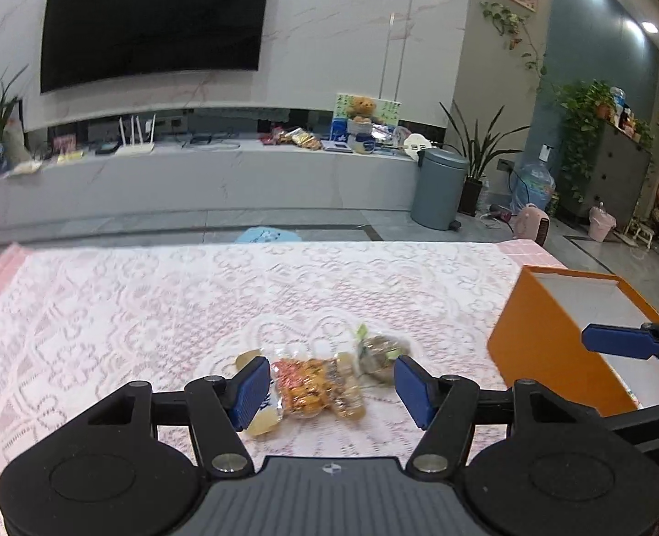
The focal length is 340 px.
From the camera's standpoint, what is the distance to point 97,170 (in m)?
1.337

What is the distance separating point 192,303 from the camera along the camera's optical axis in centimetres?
39.3

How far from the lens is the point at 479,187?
6.331ft

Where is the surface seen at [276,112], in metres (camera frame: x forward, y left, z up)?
(1.734, 0.290, 0.859)

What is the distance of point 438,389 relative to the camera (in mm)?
98

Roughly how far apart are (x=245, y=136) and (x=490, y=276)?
1597mm

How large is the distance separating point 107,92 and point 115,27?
0.372m

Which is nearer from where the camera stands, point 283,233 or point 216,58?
point 283,233

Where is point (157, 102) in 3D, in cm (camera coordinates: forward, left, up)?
(147.8, 90.2, 87.8)

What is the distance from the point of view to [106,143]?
145.3 centimetres

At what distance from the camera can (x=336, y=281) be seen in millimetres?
468

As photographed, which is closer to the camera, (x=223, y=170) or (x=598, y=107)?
(x=223, y=170)

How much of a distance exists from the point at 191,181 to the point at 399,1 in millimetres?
1497

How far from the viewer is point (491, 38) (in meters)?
1.647

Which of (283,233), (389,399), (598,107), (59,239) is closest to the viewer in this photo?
(389,399)

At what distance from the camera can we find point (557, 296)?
35.7cm

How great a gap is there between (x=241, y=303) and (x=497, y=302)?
36.7cm

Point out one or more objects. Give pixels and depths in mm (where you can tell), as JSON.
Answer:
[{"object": "grey bin", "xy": [440, 187], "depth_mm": 1622}, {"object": "orange-and-clear packet", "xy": [307, 388]}, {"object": "greenish packet", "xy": [380, 349], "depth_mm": 300}, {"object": "orange box", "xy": [545, 343], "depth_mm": 276}, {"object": "blue stool", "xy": [266, 236]}, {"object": "table", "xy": [146, 306], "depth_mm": 373}]
